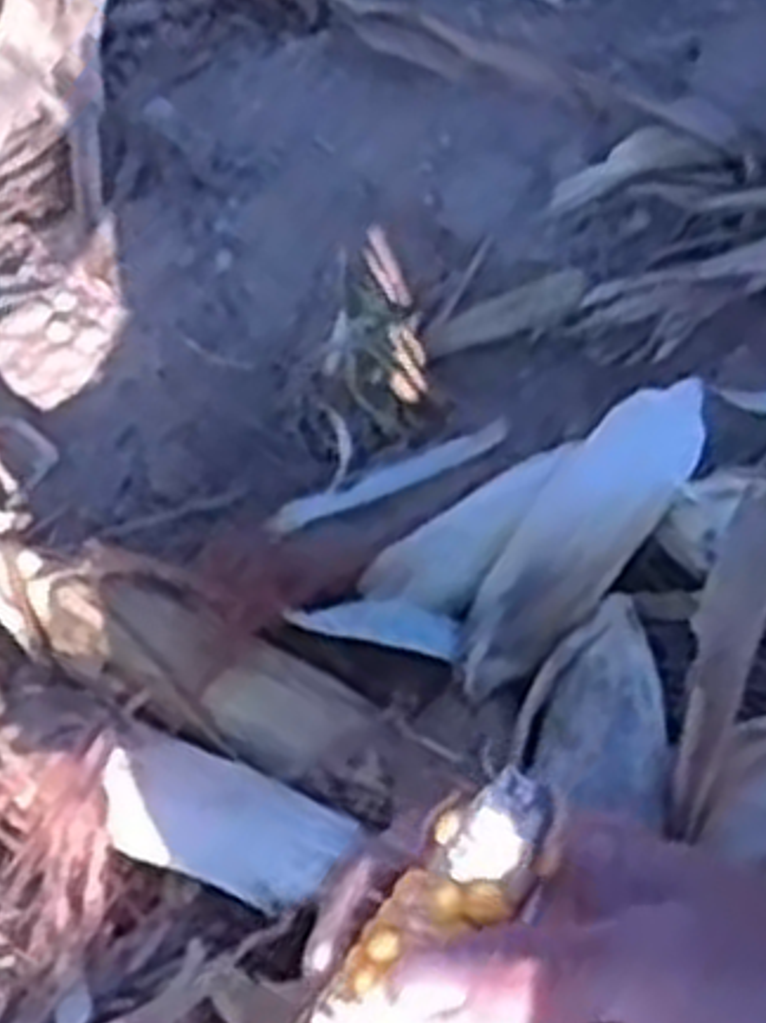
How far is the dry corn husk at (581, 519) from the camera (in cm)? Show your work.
Edges: (696, 378), (463, 690)
True size: about 20.7 cm
Size in the image = sqrt((696 - 463)^2 + (690 - 378)^2) = 389 px
Focal length: about 1740 px
Distance = focal length * true size / size in the image = 1740 * 20.7 / 389 = 92.6 cm
